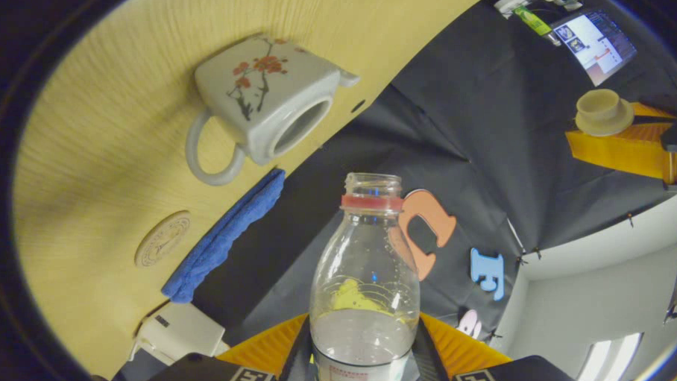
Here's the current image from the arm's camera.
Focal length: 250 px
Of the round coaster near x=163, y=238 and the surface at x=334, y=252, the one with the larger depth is the round coaster near x=163, y=238.
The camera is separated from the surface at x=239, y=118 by 0.10 metres.
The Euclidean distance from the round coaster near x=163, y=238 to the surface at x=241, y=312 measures 0.43 metres.
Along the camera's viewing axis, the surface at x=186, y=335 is 0.35 metres out.
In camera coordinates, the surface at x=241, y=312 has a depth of 0.55 metres.
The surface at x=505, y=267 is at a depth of 1.13 metres.
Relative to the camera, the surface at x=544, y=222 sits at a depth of 1.06 metres.
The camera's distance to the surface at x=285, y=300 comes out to 0.60 metres.
